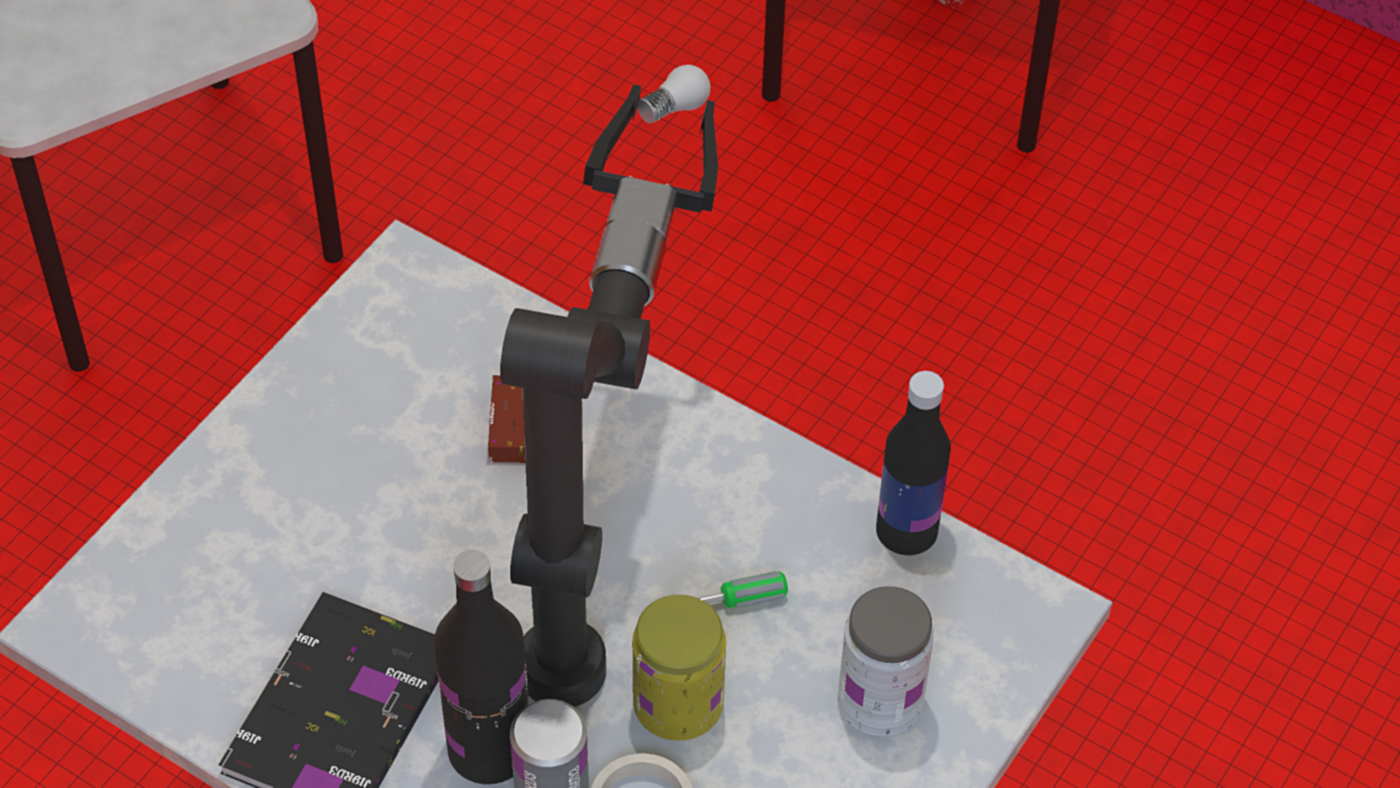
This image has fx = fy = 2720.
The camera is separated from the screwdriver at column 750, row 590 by 253 cm.
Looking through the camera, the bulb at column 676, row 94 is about 254 cm away.
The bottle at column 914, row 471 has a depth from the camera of 247 cm.
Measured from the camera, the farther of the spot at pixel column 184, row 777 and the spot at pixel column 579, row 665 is the spot at pixel column 184, row 777.
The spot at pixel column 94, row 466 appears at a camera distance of 357 cm.
